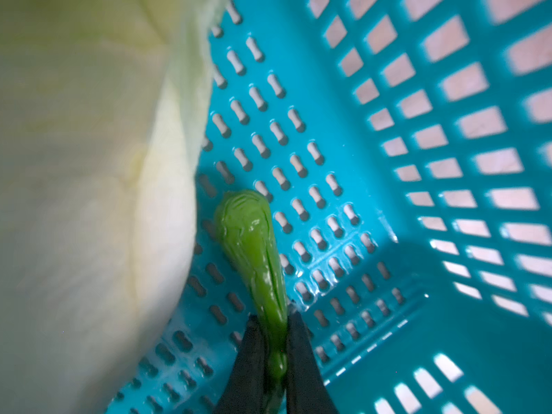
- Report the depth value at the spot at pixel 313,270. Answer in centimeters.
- 10.7 centimeters.
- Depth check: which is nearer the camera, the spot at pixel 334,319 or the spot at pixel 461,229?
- The spot at pixel 461,229.
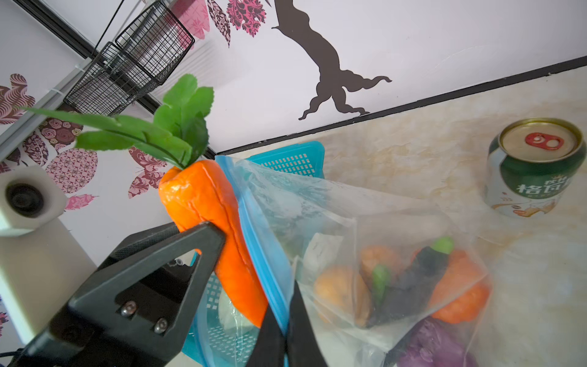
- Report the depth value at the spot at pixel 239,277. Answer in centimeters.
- 13.7 centimeters.
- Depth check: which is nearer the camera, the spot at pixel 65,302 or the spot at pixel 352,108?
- The spot at pixel 65,302.
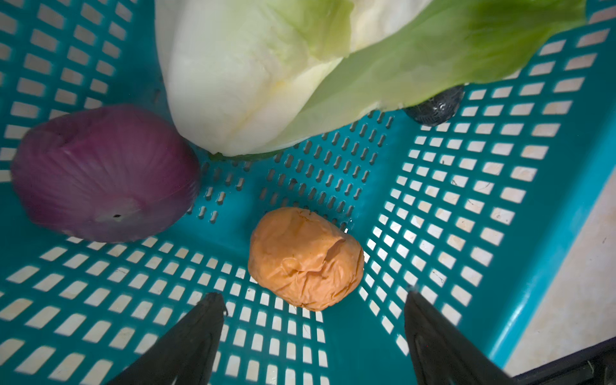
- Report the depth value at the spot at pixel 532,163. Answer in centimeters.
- 10.8 centimeters.
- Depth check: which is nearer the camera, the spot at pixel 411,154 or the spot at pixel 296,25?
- The spot at pixel 296,25.
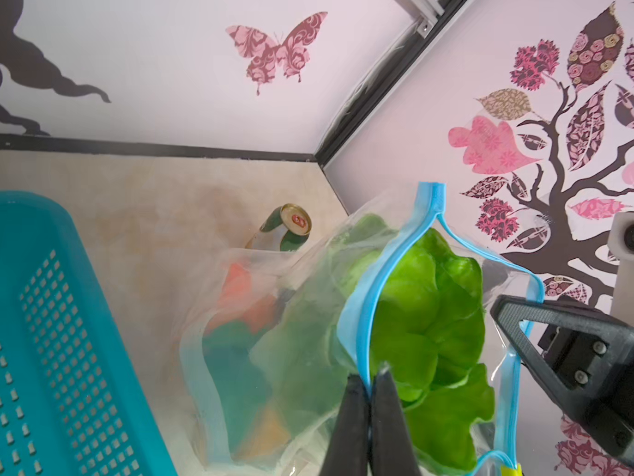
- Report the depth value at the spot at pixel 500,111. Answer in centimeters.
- 56.1 centimeters.
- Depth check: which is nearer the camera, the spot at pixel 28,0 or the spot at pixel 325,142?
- The spot at pixel 28,0.
